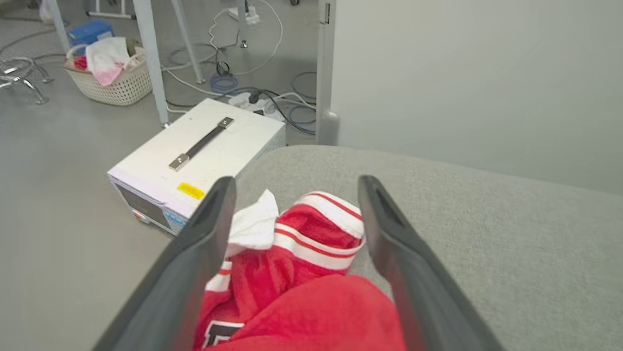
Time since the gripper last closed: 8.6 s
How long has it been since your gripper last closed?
It has been 8.6 seconds since my gripper last closed.
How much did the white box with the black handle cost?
Can't tell from the photo.
Is pixel (470,6) nearer the camera than the pale basket at (109,88), or is it the reverse?
pixel (470,6)
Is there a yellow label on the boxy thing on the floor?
Yes, there is a yellow label on it.
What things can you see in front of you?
I can see red and white fabric, a grey padded surface, a white box with a handle, a basket holding cloths, cables, power strips, table legs and my two gripper fingers.
